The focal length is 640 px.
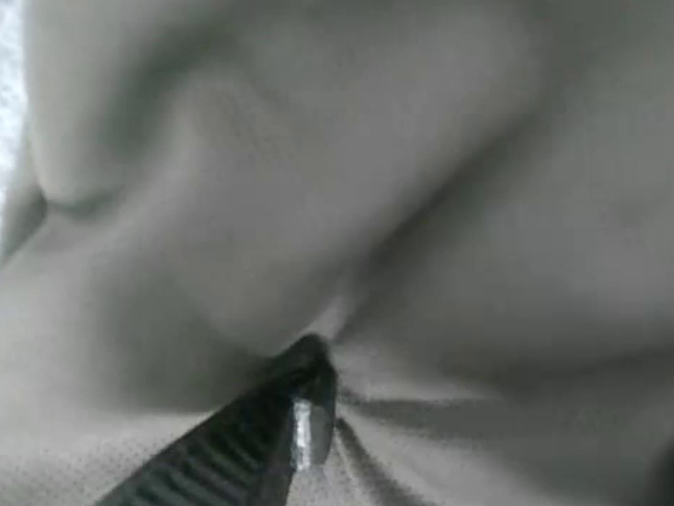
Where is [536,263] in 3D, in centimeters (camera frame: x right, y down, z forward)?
(3.5, 0.2, 11.2)

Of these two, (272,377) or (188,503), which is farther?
(272,377)

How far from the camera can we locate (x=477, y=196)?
0.366 feet

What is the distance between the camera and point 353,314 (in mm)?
122

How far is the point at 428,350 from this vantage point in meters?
0.120

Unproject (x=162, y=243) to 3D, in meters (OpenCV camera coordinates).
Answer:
(-0.031, -0.002, 0.114)

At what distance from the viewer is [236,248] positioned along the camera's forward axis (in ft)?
0.377

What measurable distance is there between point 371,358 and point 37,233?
0.066m

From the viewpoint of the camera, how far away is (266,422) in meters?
0.111

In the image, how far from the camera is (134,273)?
11.6 cm

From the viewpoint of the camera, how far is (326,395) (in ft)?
0.398

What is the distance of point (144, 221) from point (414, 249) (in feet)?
0.157

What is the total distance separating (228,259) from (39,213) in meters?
0.035

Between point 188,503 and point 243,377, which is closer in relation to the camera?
point 188,503

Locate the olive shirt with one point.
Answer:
(461, 174)

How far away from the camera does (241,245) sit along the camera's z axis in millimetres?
115
